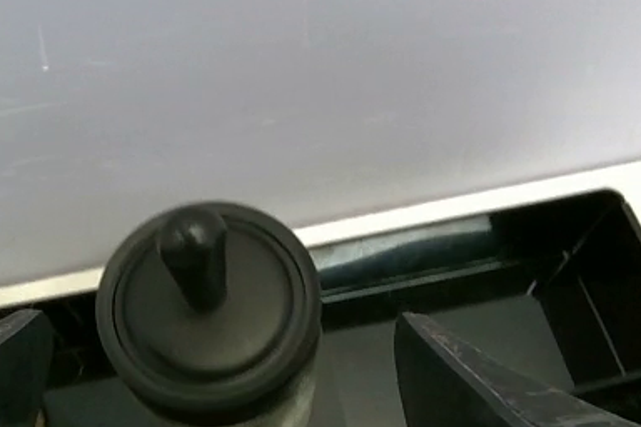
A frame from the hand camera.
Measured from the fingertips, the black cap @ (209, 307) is 2 centimetres away.
